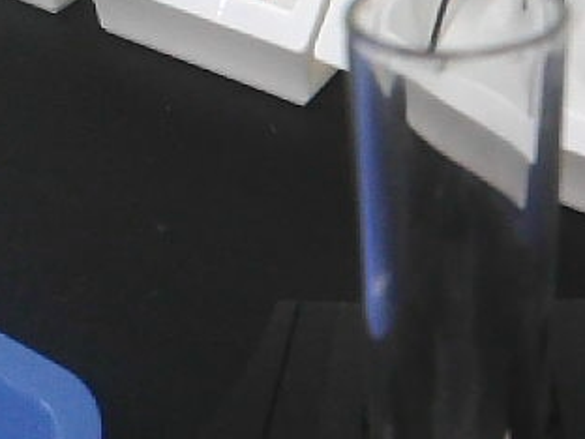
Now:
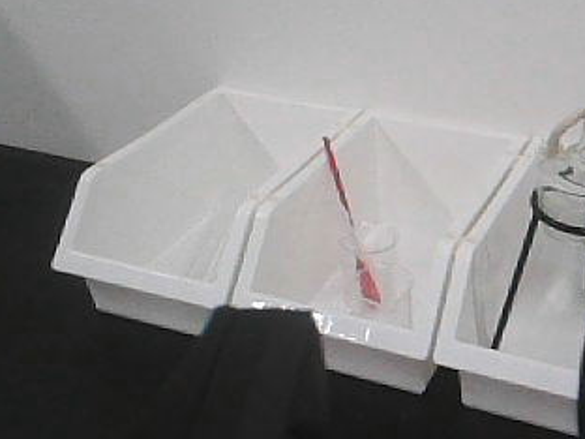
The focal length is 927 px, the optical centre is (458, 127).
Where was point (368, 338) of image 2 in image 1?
[222, 13]
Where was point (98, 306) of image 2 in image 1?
out of view
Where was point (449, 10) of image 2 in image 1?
out of view
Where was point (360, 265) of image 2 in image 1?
out of view
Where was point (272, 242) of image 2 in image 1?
out of view
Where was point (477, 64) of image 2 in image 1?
out of view
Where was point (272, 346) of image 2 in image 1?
on the gripper
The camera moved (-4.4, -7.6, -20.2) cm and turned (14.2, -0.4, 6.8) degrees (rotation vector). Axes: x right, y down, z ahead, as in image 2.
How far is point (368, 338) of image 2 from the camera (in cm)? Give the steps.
Same point in image 1: (222, 13)
Lens distortion: small
Corrected for the turn = (222, 13) rotated by (-14.2, 0.4, -6.8) degrees = (230, 272)
Parallax in x = 230 - 368 = -138 px
Pixels from centre = 230 - 458 = -228 px
Depth = (focal length * move right - pixels from centre * move ahead) / parallax = (927 * (-4.4) - (-228) * (-20.2)) / (-138) = (-4078.8 - 4605.6) / (-138) = -8684.4 / (-138) = 62.9 cm
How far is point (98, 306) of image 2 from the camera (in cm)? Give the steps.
Same point in image 1: out of view, so can't triangulate
Estimated depth ~ 76.1 cm
